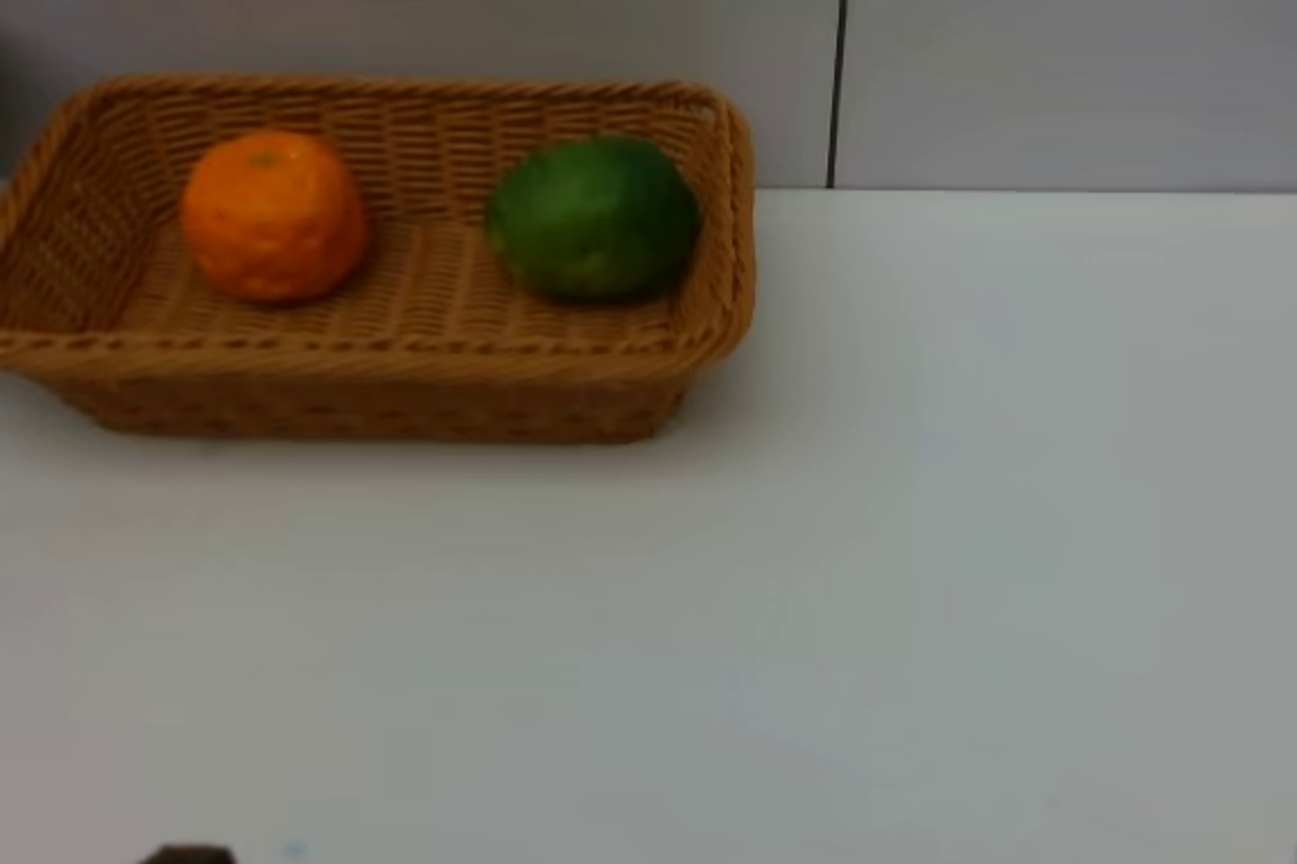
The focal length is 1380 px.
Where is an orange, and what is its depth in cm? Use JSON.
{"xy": [275, 221], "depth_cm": 55.6}
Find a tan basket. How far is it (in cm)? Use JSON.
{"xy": [425, 350], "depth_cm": 48.7}
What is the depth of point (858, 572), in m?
0.502
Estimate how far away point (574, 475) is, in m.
0.533
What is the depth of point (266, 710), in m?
0.457
